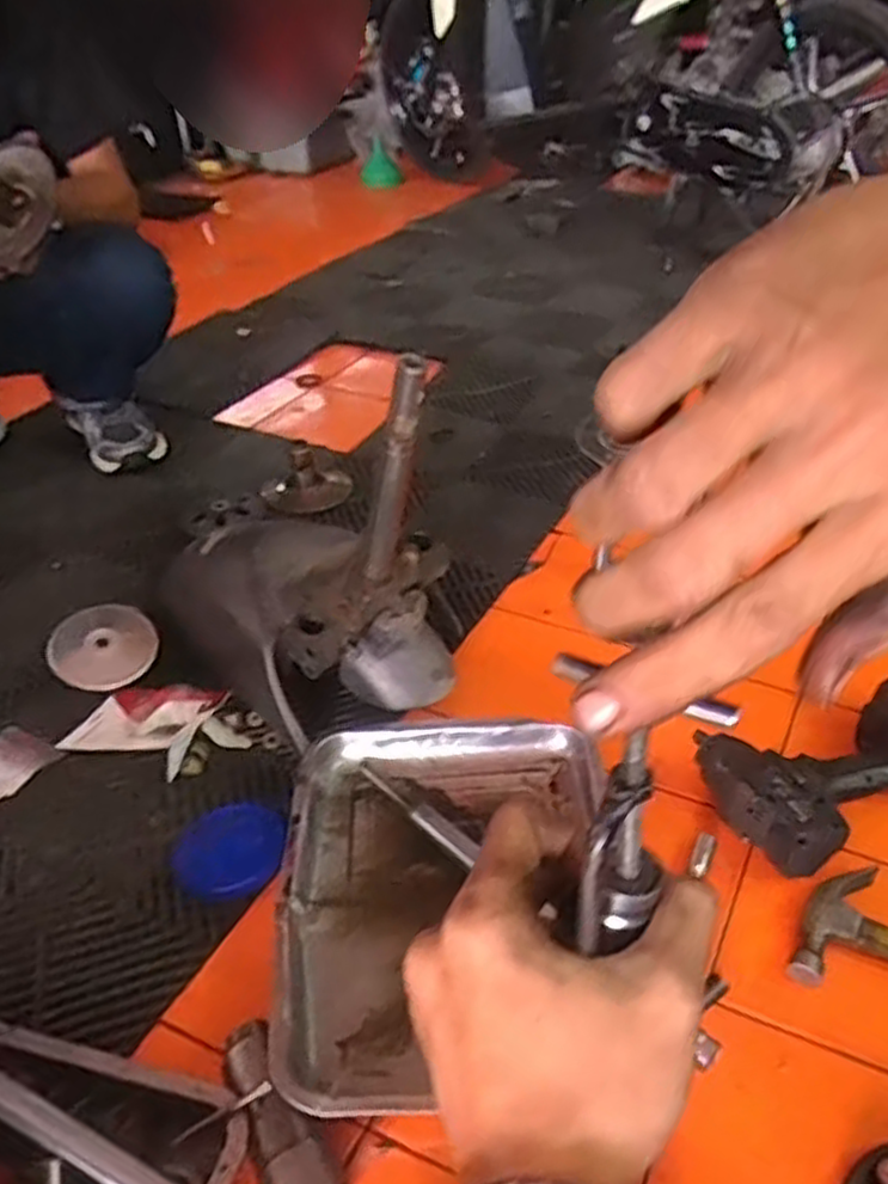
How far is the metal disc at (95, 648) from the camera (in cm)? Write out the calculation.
Edge pixels: (44, 648), (159, 648)
Real size ≈ 13.2 cm
Size in the image = 159 - 44 = 115 px
Focal length ≈ 850 px
Distance = focal length * real size / size in the image = 850 * 13.2 / 115 = 97.6 cm
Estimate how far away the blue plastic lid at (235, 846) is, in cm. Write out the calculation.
Edge pixels: (172, 851), (284, 850)
Real size ≈ 10.7 cm
Size in the image = sqrt((284 - 172)^2 + (851 - 850)^2) = 112 px
Distance = focal length * real size / size in the image = 850 * 10.7 / 112 = 81.2 cm
